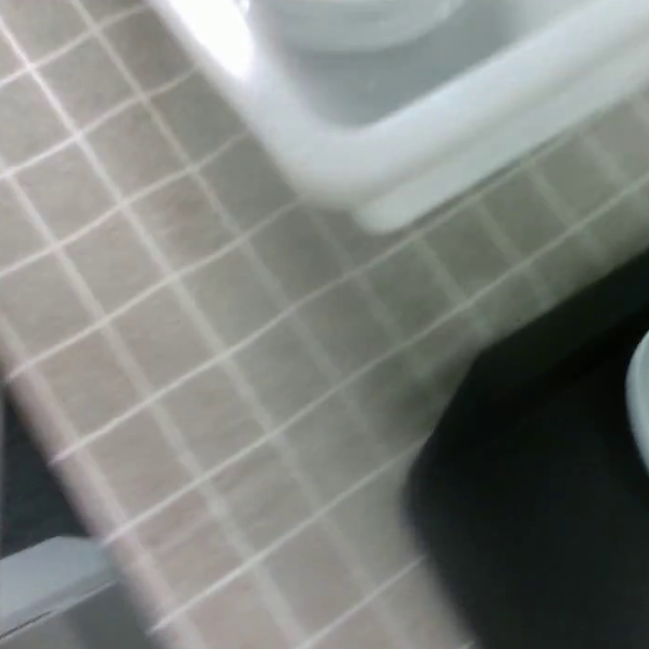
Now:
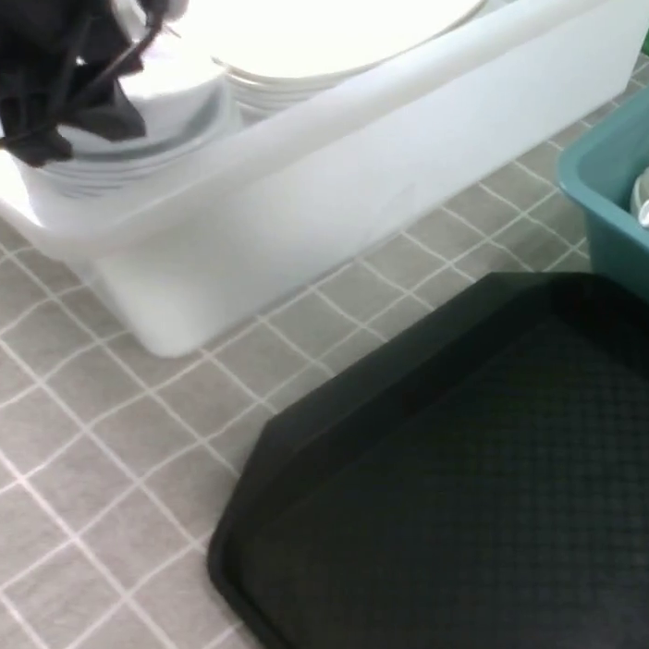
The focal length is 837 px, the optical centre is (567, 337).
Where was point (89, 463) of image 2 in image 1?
[289, 353]
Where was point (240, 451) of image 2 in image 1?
[449, 368]
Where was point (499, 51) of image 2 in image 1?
out of view
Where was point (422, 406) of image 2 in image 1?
[634, 345]
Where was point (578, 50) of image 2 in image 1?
out of view
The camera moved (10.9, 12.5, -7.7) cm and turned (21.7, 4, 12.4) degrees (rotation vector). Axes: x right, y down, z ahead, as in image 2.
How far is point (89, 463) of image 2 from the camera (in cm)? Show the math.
Same point in image 1: (289, 353)
Lens distortion: small
Without the rotation = (289, 353) rotated by (-21.7, -4, -12.4) degrees = (239, 769)
Shift in y = 769 − 463 = 306 px
Pixels from centre = 769 − 337 = 432 px
Depth = (focal length × move down − pixels from centre × move ahead) ÷ shift = (837 × 12.5 − 432 × (-7.7)) ÷ 306 = (10462.5 − (-3326.4)) ÷ 306 = 13788.9 ÷ 306 = 45.1 cm
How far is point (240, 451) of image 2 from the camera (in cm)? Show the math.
Same point in image 1: (449, 368)
Lens distortion: small
Without the rotation = (449, 368) rotated by (-21.7, -4, -12.4) degrees = (421, 742)
Shift in y = 742 − 451 = 291 px
Pixels from centre = 742 − 337 = 405 px
Depth = (focal length × move down − pixels from centre × move ahead) ÷ shift = (837 × 12.5 − 405 × (-7.7)) ÷ 291 = (10462.5 − (-3118.5)) ÷ 291 = 13581 ÷ 291 = 46.7 cm
